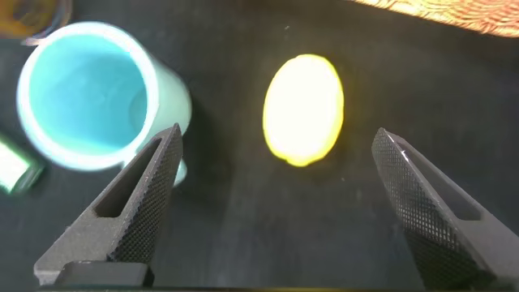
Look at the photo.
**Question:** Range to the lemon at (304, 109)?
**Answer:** The camera sees the lemon at (304, 109) at a depth of 19.0 cm.

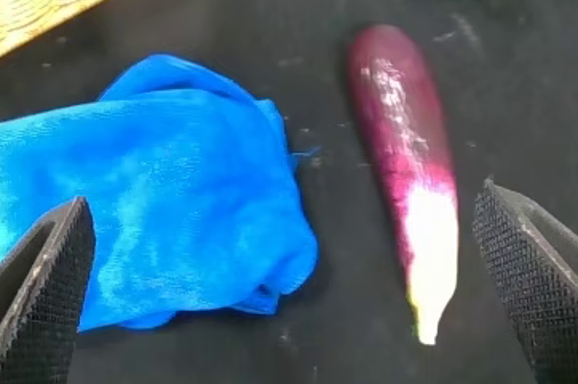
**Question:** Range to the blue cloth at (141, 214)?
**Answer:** The camera sees the blue cloth at (141, 214) at a depth of 23.2 cm.

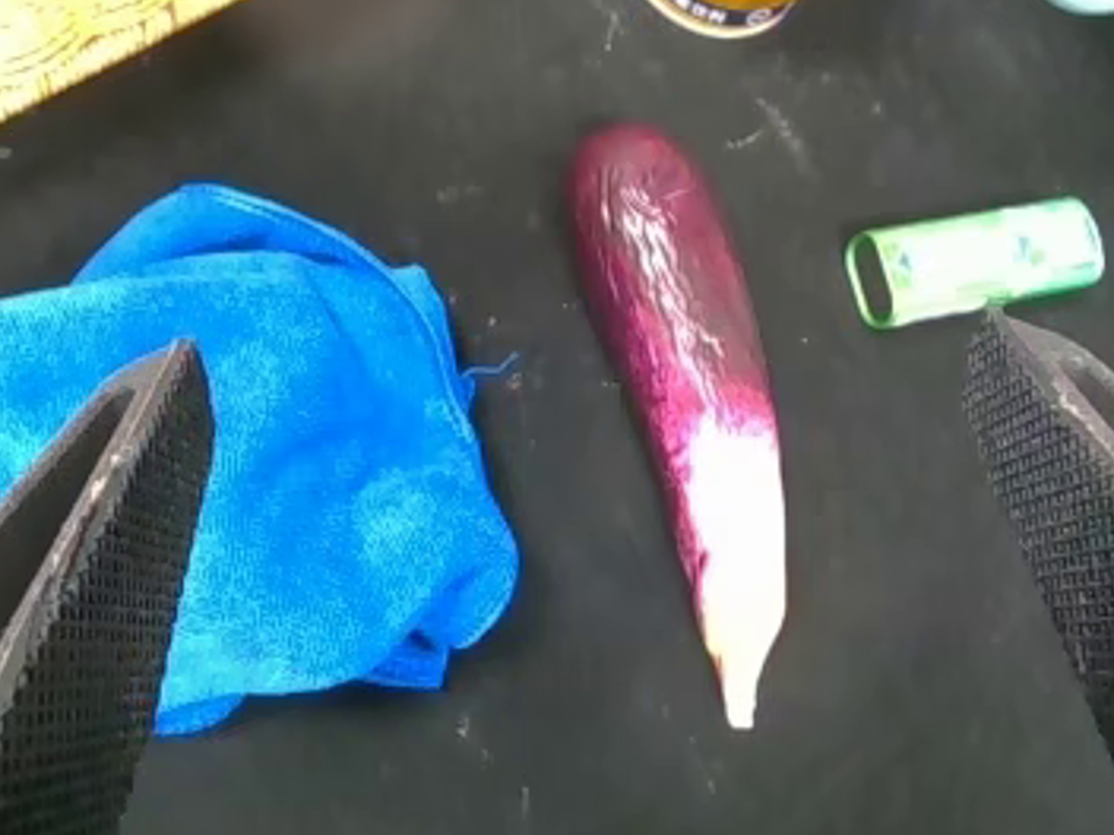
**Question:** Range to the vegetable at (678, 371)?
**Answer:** The camera sees the vegetable at (678, 371) at a depth of 27.9 cm.

